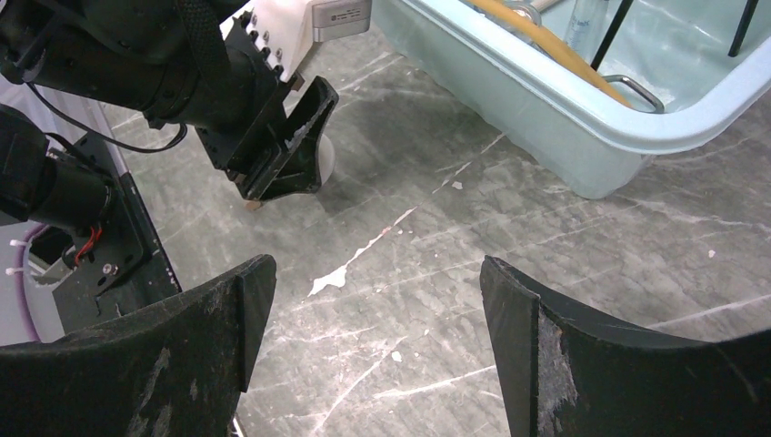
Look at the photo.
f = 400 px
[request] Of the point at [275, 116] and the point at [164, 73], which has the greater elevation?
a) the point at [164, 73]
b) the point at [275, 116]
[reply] a
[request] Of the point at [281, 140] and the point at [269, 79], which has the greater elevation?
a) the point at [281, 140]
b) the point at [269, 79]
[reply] b
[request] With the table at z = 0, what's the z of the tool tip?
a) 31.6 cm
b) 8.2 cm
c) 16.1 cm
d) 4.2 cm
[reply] c
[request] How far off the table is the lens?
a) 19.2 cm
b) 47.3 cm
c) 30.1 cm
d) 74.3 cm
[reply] c
